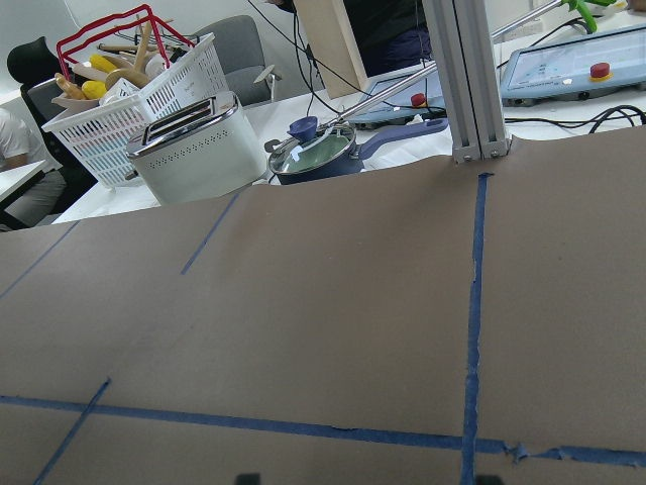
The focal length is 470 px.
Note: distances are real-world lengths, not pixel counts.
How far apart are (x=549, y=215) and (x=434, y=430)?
260 millimetres

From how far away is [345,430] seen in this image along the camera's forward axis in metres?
0.375

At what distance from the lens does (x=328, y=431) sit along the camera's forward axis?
38.0 cm

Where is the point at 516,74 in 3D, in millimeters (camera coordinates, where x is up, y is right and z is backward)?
(326, 376, -912)

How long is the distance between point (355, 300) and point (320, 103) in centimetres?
88.1

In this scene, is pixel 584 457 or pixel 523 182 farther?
pixel 523 182

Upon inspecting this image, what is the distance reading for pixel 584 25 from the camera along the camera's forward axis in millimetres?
1000

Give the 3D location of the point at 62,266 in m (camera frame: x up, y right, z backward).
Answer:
(-0.045, -0.464, -0.826)

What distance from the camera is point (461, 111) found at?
55.3 cm

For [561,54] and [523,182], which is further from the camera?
[561,54]

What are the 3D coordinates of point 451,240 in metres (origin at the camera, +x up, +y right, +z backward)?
(0.000, 0.138, -0.504)

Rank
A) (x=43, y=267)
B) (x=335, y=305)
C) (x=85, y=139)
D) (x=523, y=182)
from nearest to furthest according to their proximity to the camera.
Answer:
(x=335, y=305)
(x=523, y=182)
(x=43, y=267)
(x=85, y=139)

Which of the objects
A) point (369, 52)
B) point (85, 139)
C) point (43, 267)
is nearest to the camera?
point (43, 267)

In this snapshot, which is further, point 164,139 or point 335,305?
point 164,139

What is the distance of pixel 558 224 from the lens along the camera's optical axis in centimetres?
46.4

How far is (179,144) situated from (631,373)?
80.7cm

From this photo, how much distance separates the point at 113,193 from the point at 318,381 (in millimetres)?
998

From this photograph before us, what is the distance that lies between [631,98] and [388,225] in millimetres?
509

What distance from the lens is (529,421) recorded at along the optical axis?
328 millimetres

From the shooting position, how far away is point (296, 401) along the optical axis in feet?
1.363

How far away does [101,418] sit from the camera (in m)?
0.489

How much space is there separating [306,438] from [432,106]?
28.49 inches

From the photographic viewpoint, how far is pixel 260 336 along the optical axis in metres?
0.497
